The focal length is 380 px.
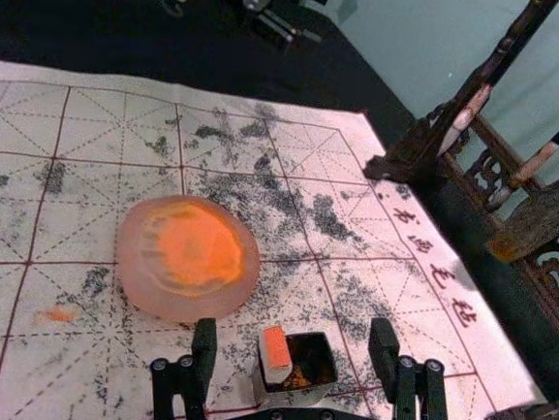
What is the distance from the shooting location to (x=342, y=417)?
0.099m

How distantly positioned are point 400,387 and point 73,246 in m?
0.216

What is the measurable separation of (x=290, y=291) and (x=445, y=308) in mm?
133

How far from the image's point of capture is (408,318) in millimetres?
293

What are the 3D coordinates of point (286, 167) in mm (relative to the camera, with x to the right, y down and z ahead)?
(7, -43, 382)

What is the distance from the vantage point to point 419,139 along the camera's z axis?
0.390m

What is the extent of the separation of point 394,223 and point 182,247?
211 millimetres

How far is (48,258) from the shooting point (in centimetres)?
23.9

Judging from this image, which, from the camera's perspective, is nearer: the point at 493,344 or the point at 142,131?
the point at 493,344

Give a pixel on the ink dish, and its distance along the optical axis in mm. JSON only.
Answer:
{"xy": [135, 285], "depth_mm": 231}

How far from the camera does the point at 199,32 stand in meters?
0.541

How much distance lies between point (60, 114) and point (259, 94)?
0.225 meters

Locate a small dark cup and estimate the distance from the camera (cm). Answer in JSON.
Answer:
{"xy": [293, 400], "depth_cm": 19.7}

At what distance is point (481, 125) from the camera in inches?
13.43

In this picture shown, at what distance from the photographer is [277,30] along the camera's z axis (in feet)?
1.090

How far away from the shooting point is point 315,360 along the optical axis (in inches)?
7.83

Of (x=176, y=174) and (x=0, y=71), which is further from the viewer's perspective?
(x=0, y=71)

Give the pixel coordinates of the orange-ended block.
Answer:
(275, 356)

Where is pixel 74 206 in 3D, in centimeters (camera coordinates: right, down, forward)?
(-14.7, -0.3, 27.0)

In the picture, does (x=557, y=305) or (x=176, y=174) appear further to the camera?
(x=176, y=174)
